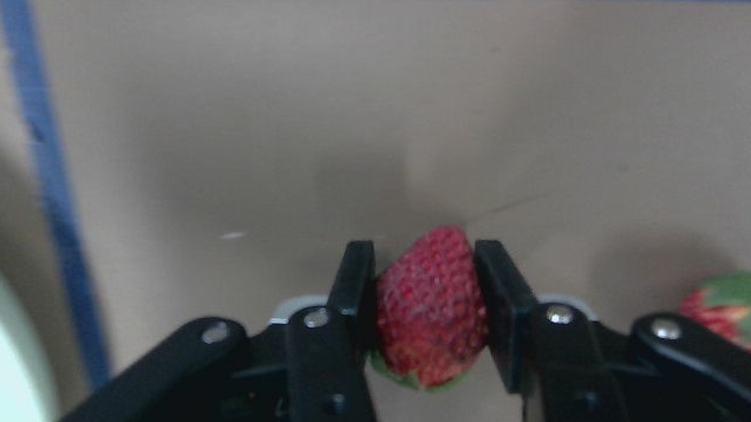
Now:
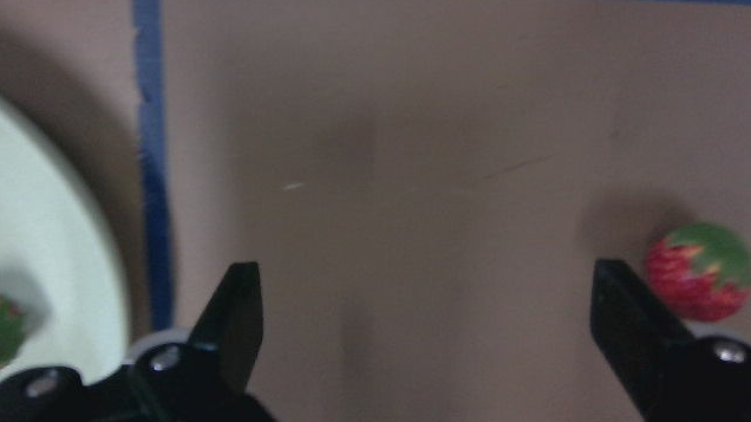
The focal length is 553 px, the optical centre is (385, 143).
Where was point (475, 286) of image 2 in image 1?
hidden
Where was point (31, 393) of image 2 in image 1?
on the gripper
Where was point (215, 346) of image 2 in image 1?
on the gripper
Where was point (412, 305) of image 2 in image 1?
hidden
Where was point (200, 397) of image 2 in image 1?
on the gripper
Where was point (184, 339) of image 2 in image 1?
on the gripper
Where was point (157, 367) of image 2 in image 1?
on the gripper
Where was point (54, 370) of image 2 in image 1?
on the gripper
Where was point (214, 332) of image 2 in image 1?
on the gripper
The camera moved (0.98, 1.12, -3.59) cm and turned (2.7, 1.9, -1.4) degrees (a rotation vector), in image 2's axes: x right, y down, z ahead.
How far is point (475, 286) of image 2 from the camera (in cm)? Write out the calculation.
In image 1: hidden, so can't triangulate
Depth ≈ 19.9 cm
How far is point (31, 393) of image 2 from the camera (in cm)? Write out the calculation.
In image 1: it moves with the camera, so can't triangulate
Depth ≈ 8.9 cm
